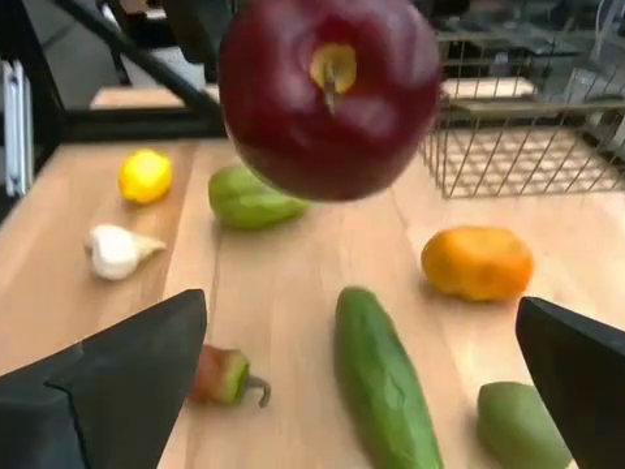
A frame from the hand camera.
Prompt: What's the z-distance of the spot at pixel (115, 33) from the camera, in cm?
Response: It's about 50 centimetres away.

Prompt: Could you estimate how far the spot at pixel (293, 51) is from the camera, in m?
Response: About 0.11 metres.

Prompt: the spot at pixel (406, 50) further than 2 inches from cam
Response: yes

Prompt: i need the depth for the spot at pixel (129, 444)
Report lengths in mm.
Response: About 74 millimetres.

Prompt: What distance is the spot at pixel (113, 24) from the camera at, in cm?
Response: 50 centimetres or so.

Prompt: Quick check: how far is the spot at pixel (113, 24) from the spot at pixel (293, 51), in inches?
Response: Roughly 19 inches in a straight line.

